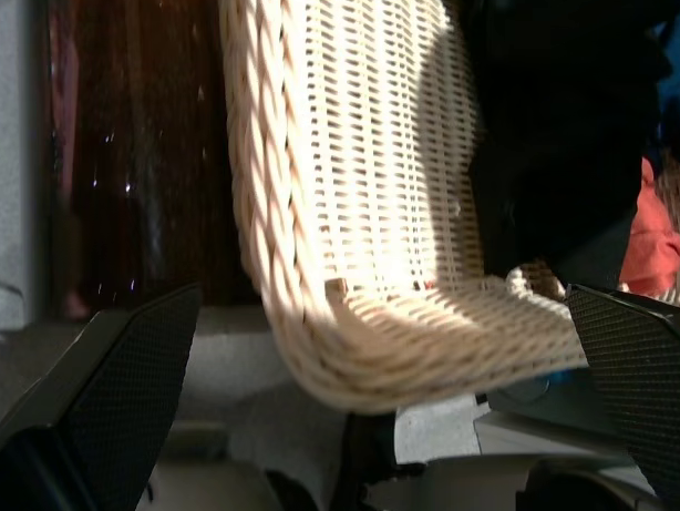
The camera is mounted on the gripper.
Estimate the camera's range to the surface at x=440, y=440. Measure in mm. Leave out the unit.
621
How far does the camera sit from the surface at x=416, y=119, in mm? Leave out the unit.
215
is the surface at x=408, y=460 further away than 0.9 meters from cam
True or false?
false
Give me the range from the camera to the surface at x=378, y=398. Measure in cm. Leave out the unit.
12
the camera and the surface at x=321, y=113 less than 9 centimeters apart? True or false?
false
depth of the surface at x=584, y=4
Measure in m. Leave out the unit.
0.22
